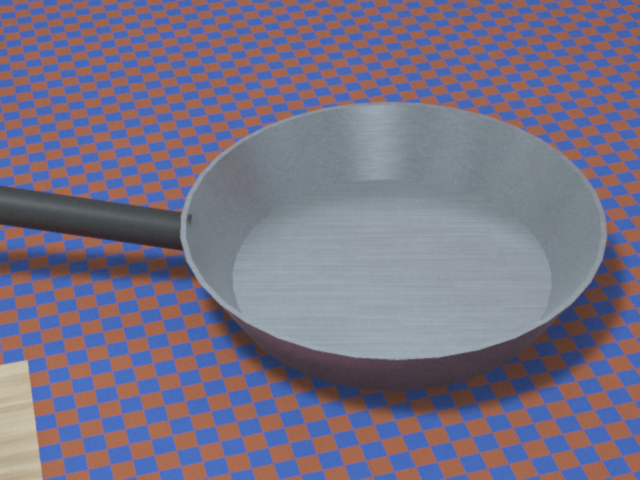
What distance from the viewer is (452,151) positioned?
2.829ft

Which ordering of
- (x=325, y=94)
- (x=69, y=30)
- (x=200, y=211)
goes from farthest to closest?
(x=69, y=30) > (x=325, y=94) > (x=200, y=211)

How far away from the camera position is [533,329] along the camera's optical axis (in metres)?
0.697

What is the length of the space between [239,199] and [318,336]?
0.117 m

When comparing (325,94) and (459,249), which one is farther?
(325,94)

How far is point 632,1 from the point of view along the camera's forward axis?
3.481ft

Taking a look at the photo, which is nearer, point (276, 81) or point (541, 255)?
point (541, 255)

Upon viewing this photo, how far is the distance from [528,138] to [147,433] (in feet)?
0.983

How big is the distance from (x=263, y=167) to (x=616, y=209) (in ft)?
0.724

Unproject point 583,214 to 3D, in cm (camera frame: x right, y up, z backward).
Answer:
(15.2, 1.5, -78.7)

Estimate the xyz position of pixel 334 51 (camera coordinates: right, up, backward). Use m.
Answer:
(0.011, 0.139, -1.009)

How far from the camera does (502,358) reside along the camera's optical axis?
72.3cm

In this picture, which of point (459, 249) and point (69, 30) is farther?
point (69, 30)

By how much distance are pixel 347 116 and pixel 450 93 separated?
0.123 meters

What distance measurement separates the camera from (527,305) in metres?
0.773

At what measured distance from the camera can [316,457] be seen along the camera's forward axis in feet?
2.263

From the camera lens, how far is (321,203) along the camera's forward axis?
2.800 feet

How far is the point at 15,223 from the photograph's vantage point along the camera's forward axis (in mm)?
771

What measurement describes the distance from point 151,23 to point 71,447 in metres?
0.443

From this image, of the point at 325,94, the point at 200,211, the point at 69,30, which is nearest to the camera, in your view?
the point at 200,211

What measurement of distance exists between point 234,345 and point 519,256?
18.0cm

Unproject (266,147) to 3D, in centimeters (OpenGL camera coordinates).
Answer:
(-3.3, 5.7, -84.6)

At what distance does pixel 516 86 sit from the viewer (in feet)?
3.169
